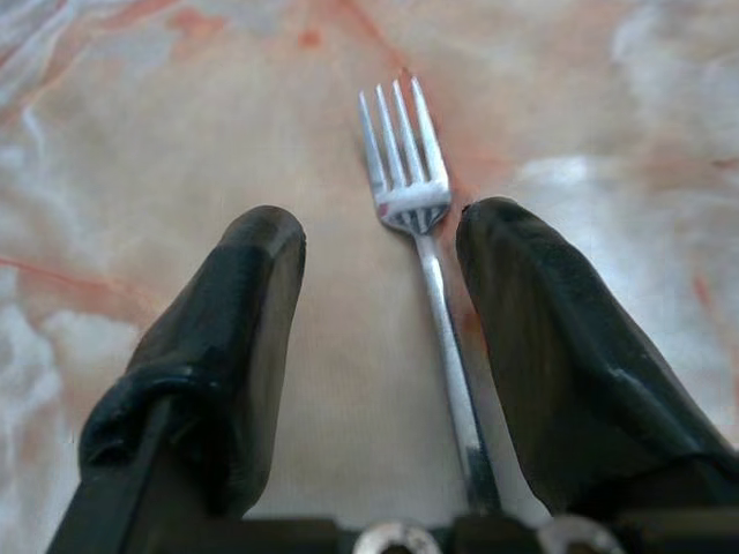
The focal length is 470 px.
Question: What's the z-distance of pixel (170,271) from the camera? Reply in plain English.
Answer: Somewhere near 5.8 inches.

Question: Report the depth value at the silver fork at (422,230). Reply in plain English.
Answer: Close to 5.1 inches.

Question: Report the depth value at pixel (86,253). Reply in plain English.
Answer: I'd estimate 6.4 inches.

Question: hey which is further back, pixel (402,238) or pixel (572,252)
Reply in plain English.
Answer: Pixel (402,238), by depth.

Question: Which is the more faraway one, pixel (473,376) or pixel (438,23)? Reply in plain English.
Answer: That would be pixel (438,23).

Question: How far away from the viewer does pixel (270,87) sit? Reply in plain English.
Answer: Roughly 7.4 inches from the viewpoint.

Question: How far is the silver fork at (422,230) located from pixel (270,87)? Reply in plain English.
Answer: Roughly 4.0 inches in a straight line.

